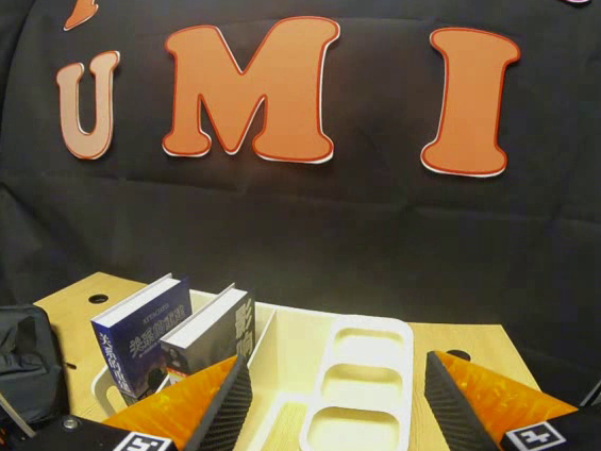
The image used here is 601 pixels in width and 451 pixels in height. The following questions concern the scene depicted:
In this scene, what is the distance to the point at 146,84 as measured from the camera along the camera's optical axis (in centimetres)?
66.4

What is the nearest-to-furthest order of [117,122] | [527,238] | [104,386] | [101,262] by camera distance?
[104,386] → [527,238] → [117,122] → [101,262]

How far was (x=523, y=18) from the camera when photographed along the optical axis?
0.435 meters

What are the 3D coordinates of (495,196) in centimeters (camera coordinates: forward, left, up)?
(58.5, -37.2, 6.3)

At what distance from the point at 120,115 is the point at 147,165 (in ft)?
0.531

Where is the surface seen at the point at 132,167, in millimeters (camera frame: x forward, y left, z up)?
(755, 409, 156)

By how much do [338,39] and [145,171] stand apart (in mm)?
538

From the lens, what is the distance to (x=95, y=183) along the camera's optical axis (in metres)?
0.812

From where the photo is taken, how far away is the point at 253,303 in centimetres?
44.8

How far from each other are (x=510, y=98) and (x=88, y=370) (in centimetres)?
95.4

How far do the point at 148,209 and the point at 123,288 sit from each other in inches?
11.09

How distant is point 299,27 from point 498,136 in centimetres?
43.9

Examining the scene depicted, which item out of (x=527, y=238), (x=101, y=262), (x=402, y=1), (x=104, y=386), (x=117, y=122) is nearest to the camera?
(x=104, y=386)

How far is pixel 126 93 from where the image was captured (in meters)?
0.685

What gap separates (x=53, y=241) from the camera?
949 mm

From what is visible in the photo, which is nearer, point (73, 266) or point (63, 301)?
point (63, 301)

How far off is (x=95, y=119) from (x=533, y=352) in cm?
131.8

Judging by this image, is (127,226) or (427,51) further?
(127,226)

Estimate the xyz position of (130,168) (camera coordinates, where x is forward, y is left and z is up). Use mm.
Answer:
(758, 417, 154)

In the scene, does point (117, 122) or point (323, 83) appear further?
point (117, 122)

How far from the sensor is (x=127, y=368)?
1.069 feet

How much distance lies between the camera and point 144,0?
23.76 inches

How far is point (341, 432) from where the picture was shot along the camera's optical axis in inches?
10.84
